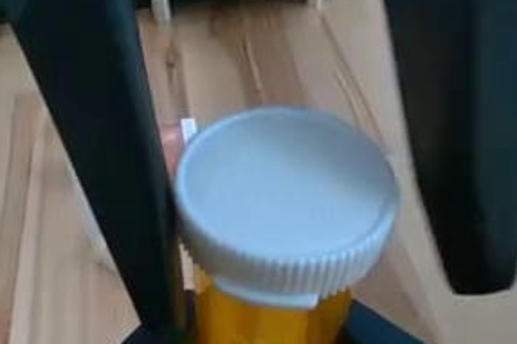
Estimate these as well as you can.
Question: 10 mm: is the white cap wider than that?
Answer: Yes

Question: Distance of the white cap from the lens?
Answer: About 73 mm

